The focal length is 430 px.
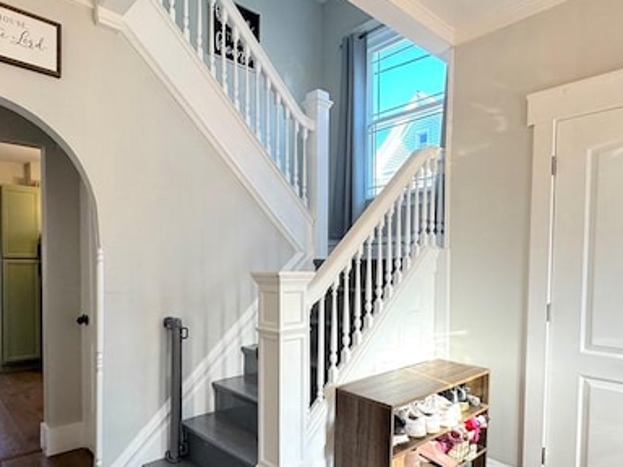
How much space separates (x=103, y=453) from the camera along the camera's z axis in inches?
79.9

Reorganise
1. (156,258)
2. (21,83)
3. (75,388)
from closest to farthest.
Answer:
(21,83), (156,258), (75,388)

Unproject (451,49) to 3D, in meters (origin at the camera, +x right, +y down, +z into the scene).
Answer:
(0.81, -1.07, 2.80)

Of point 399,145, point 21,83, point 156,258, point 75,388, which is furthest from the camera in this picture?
point 399,145

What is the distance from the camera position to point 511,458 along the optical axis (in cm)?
235

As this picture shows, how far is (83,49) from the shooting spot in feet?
7.02

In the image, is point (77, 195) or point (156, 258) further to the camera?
point (77, 195)

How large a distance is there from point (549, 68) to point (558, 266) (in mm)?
1006

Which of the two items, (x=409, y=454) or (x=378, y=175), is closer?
(x=409, y=454)

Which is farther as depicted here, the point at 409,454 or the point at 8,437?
the point at 8,437

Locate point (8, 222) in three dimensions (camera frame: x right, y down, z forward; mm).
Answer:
(-3638, -113, 4841)

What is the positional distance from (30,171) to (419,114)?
15.9 feet

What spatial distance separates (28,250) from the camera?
497cm

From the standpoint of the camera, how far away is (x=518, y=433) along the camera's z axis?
2.35m

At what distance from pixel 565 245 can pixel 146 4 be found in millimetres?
2522

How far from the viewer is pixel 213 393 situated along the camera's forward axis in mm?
2529

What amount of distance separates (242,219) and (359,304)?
102cm

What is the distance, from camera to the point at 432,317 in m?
2.65

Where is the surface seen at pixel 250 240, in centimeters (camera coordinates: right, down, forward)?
(-42, 6, 283)

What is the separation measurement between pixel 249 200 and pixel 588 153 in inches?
72.1

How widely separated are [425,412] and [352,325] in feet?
2.02

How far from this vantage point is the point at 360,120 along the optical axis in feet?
13.8

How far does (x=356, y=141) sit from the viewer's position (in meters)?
4.20
